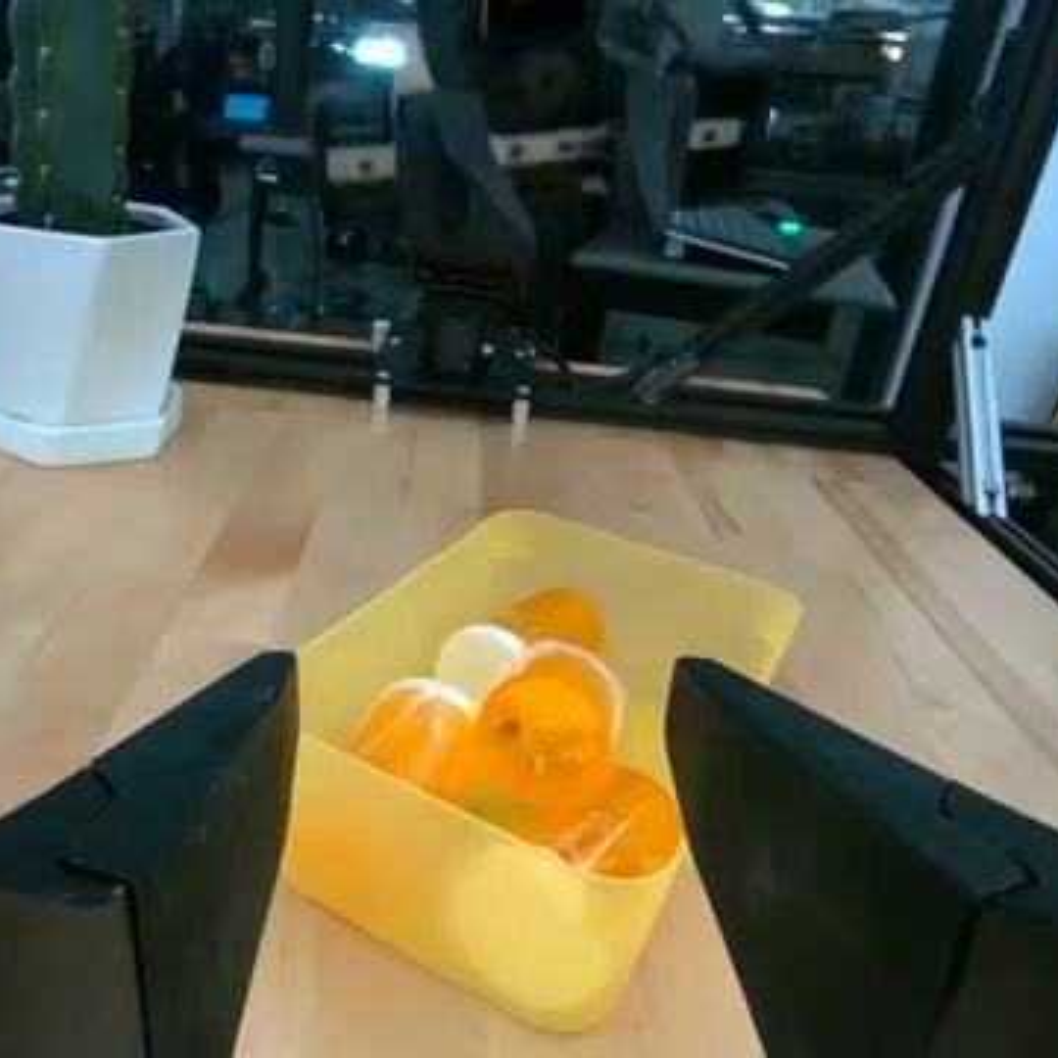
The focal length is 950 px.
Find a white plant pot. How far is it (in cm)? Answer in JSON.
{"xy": [77, 295], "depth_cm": 52.9}
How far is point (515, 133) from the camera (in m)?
0.369
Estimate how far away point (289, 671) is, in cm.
10.1
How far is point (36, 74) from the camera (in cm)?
50.7
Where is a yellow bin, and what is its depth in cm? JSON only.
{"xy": [527, 927], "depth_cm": 24.5}
